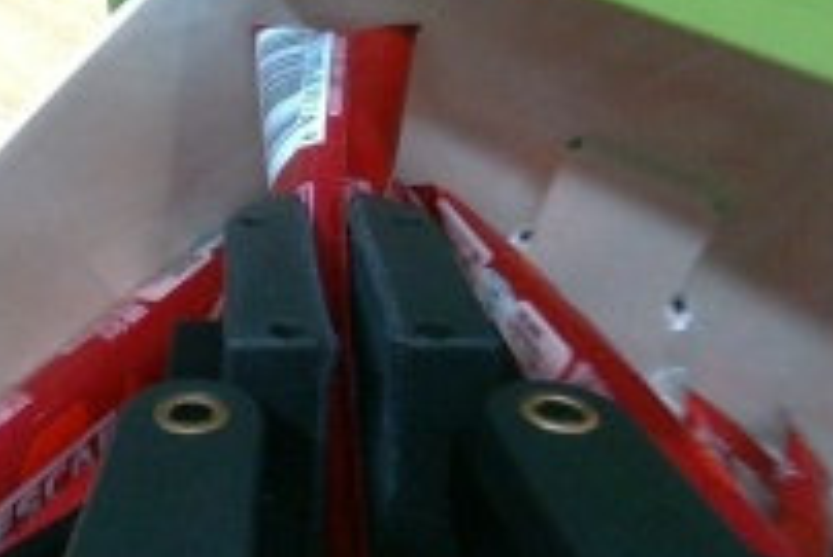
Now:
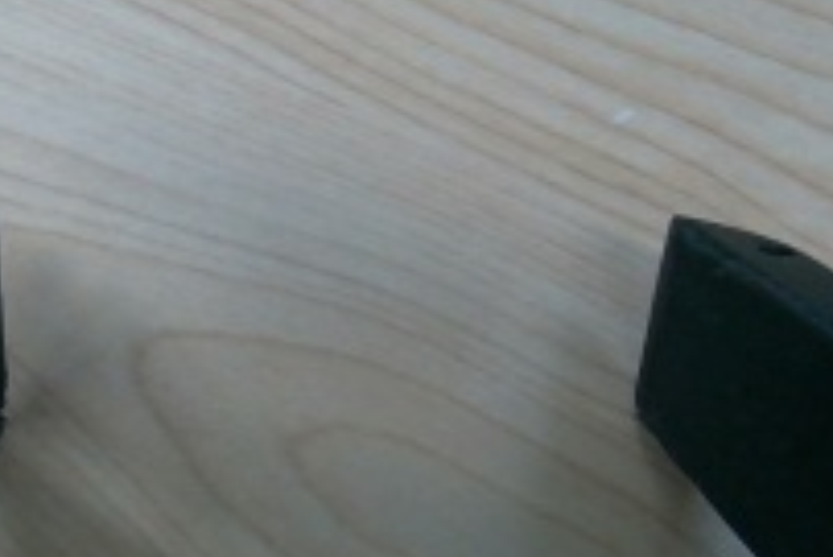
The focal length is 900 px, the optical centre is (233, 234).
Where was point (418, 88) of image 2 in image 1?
out of view
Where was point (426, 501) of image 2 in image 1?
out of view
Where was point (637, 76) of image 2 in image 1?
out of view
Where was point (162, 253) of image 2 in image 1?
out of view
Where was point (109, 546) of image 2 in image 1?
out of view
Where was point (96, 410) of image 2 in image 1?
out of view
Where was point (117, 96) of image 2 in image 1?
out of view
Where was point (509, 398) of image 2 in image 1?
out of view
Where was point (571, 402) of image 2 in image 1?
out of view
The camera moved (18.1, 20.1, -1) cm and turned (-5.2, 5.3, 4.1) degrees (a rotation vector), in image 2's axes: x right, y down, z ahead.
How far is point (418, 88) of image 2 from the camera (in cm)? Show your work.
Same point in image 1: out of view, so can't triangulate
Estimated depth ≈ 12.6 cm
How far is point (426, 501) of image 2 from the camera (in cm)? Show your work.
Same point in image 1: out of view, so can't triangulate
Estimated depth ≈ 10.0 cm
